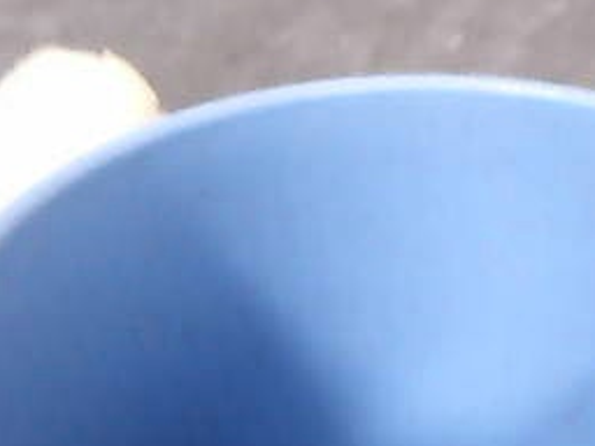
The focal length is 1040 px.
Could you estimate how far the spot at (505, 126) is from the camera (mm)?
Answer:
109 mm
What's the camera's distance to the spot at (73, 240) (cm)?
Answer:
10.0 cm
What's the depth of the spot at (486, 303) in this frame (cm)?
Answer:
11.7 cm
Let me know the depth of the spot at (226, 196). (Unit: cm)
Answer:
11.1 cm
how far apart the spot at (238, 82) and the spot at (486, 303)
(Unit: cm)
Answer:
30.3 cm
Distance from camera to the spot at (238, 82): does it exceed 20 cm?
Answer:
yes
